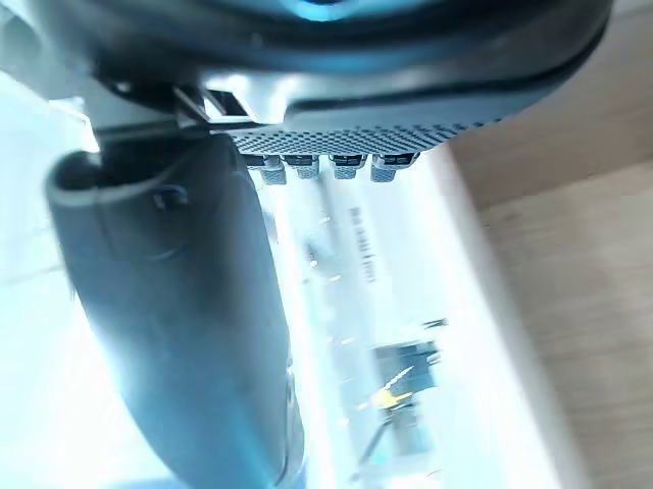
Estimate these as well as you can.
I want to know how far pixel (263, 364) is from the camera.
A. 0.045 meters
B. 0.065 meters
B
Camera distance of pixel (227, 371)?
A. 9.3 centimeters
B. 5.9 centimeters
B
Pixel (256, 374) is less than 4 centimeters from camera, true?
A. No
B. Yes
A
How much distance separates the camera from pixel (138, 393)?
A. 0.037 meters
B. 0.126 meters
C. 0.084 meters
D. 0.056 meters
D
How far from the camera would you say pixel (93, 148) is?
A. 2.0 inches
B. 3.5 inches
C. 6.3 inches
A
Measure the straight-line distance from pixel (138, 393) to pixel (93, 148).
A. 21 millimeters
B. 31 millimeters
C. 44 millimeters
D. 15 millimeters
C
